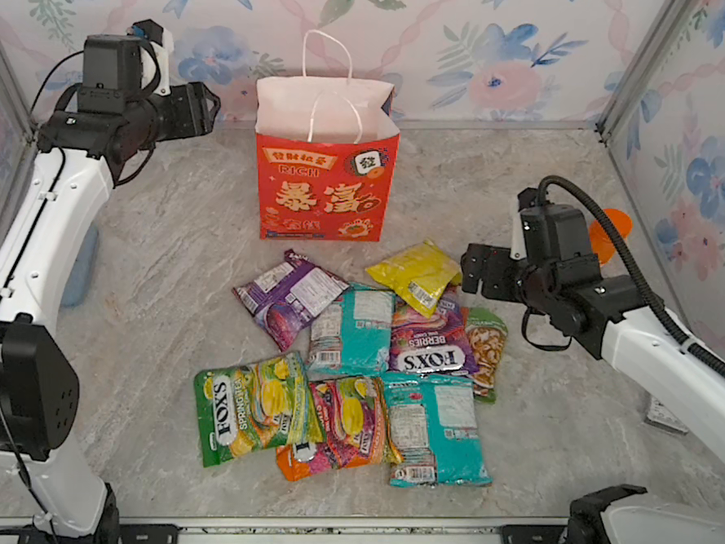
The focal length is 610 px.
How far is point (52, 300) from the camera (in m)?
0.495
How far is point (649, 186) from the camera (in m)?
1.132
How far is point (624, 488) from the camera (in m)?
0.677
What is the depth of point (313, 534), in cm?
78.4
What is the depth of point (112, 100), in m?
0.633
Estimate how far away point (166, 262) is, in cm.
103.3
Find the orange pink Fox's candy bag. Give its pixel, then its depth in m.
(349, 412), 0.840 m
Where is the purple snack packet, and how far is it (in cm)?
(280, 299), 94.5 cm
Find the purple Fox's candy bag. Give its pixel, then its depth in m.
(442, 341), 0.900 m
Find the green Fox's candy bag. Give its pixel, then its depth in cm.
(246, 409), 84.3 cm
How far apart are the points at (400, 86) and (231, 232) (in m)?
0.444
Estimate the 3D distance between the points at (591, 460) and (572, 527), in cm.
18.2
